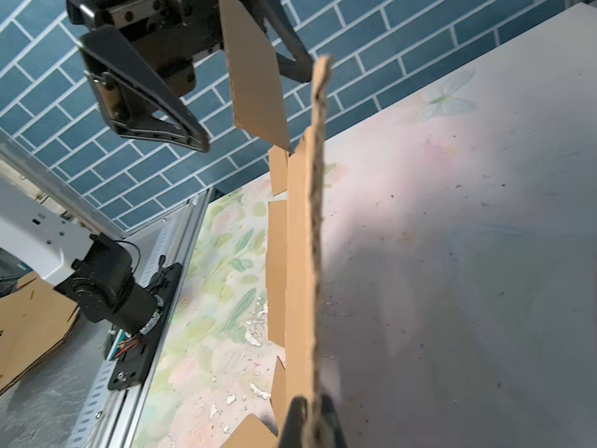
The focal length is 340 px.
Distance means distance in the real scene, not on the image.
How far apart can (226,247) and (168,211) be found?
301mm

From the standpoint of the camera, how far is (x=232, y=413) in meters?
0.373

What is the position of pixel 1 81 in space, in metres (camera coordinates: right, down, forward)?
(-0.547, -0.246, 0.644)

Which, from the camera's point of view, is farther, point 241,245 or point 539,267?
point 241,245

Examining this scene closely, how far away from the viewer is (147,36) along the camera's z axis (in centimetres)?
22.5

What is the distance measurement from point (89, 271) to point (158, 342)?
0.142m

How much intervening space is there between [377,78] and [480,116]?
0.744 ft

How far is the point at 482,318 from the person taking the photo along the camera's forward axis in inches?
11.56

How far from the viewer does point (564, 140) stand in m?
0.360

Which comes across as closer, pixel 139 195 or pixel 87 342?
pixel 87 342

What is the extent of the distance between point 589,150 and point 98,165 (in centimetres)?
84.0

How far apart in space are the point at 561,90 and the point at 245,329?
474 millimetres

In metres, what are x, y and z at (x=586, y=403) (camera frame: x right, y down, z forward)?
(0.191, 0.111, 0.225)

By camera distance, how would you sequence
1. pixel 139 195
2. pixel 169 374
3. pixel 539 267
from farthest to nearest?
pixel 139 195 → pixel 169 374 → pixel 539 267

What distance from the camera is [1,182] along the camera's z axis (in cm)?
40.8

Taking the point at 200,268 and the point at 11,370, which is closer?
the point at 200,268

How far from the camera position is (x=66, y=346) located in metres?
0.670

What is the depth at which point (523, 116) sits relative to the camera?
411 mm

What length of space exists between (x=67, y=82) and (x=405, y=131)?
61.3 centimetres

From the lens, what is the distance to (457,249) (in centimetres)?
34.7

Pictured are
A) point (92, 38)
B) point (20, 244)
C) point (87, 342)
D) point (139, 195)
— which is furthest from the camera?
point (139, 195)

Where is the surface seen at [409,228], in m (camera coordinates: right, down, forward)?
(0.130, 0.006, 0.398)

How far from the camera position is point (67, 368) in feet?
2.028
